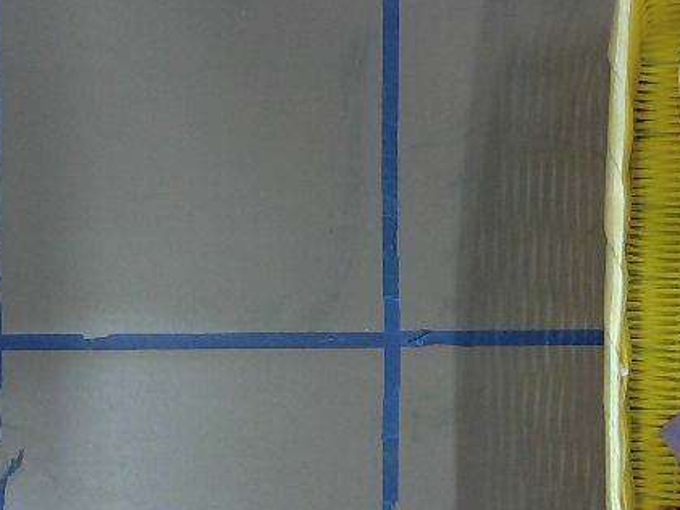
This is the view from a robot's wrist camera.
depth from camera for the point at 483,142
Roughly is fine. 471 mm.
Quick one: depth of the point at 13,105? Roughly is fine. 454 mm.
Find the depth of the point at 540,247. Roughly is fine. 473 mm.
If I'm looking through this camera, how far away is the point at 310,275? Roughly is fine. 465 mm.
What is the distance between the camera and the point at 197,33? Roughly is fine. 460 mm.
